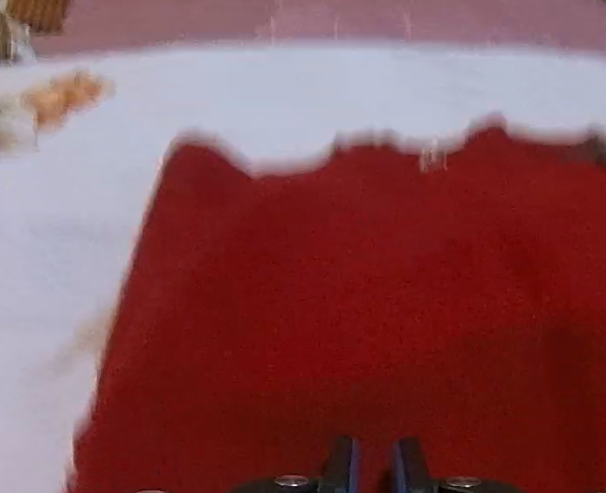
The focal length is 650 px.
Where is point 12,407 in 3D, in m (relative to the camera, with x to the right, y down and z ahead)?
(-0.104, 0.055, 0.206)

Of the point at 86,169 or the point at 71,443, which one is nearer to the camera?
the point at 71,443

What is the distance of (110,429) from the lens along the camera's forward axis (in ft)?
0.562

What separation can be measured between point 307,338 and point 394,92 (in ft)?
0.876

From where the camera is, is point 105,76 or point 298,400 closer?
point 298,400

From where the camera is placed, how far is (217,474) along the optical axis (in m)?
0.155

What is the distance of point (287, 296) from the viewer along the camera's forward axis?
211 mm

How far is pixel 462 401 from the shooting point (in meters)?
0.168

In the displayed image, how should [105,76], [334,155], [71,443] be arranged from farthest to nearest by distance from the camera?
[105,76], [334,155], [71,443]

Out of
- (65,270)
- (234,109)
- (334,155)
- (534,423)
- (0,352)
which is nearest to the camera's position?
(534,423)

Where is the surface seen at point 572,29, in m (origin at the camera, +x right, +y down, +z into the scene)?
(0.597, -0.503, 1.308)

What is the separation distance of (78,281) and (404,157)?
16.4cm

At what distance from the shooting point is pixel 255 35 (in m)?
1.403

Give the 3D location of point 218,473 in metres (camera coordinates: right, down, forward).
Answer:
(-0.022, 0.057, 0.155)

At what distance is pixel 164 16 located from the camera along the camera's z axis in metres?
1.676

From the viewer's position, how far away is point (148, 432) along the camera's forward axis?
0.168 meters

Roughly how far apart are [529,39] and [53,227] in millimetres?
1170

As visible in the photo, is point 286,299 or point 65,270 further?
point 65,270

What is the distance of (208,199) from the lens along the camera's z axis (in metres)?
0.256

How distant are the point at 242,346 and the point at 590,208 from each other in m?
0.160

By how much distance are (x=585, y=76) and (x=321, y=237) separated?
31.7 centimetres

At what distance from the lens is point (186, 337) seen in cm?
19.9

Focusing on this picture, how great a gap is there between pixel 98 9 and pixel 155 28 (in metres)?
0.387
